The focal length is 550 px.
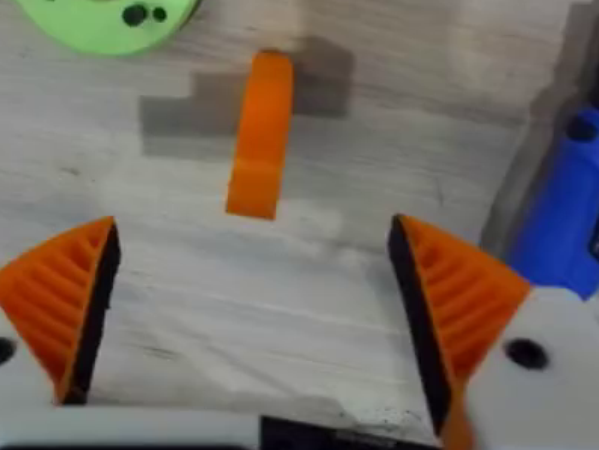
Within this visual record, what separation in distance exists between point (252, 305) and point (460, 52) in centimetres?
18.8

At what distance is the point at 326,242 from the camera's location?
0.322 metres

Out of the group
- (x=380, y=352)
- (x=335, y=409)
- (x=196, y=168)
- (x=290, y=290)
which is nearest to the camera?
(x=196, y=168)

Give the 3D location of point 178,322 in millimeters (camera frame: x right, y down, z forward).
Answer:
(-78, 63, 354)

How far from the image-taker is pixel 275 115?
0.715ft

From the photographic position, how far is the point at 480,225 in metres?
0.318

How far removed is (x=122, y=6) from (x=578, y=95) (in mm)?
219

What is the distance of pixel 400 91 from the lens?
0.275 meters

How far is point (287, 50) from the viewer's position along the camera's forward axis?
0.863ft

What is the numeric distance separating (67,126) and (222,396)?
21.6cm

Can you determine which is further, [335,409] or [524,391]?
[335,409]

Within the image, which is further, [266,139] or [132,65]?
[132,65]

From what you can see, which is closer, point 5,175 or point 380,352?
point 5,175

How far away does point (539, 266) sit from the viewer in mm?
286

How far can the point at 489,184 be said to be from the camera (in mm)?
304

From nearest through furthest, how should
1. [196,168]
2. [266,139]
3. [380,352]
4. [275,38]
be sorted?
[266,139]
[275,38]
[196,168]
[380,352]

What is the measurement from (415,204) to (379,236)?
0.090 feet

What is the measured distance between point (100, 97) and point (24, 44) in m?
0.044

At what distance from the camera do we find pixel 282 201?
307 millimetres

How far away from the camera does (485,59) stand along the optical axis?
10.55 inches

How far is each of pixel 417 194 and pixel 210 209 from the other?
114mm

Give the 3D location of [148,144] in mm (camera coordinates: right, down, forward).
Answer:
(-81, -43, 288)

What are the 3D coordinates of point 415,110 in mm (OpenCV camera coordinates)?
(58, -57, 281)
